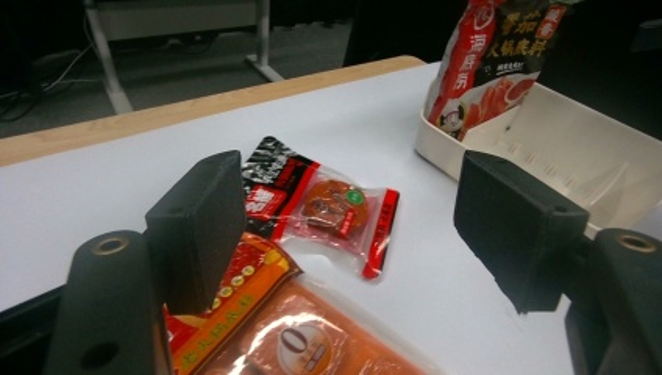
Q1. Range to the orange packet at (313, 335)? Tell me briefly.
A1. Close to 223 millimetres.

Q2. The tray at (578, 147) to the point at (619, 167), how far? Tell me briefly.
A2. Somewhere around 44 millimetres.

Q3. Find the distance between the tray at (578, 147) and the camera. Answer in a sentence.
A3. The camera is 393 millimetres from the tray at (578, 147).

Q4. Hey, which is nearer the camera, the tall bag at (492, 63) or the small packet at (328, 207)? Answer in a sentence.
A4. The small packet is closest.

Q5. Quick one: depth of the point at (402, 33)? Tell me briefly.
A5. About 1388 millimetres from the camera.

